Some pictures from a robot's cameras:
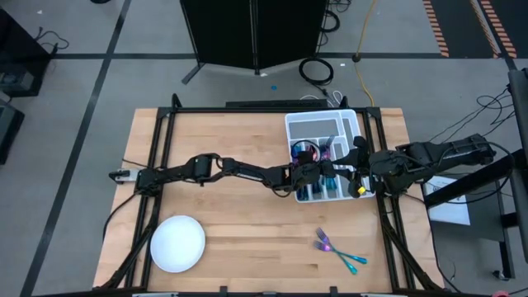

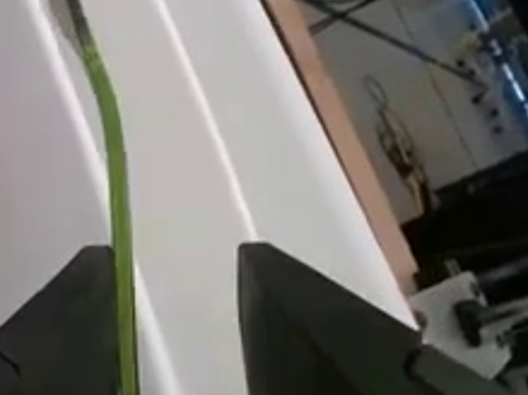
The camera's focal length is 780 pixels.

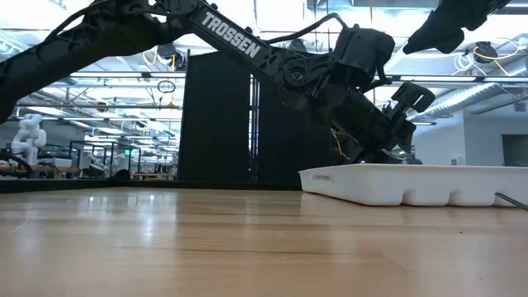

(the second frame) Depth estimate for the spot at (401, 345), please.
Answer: 7.9 cm
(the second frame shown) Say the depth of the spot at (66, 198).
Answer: 15.9 cm
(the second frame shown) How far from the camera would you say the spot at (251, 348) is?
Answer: 9.8 cm
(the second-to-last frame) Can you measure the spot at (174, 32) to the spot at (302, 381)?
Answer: 14.9 cm
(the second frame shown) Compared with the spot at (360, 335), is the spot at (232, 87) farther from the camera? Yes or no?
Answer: Yes
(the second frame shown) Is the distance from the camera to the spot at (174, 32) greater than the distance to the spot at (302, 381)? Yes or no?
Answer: Yes
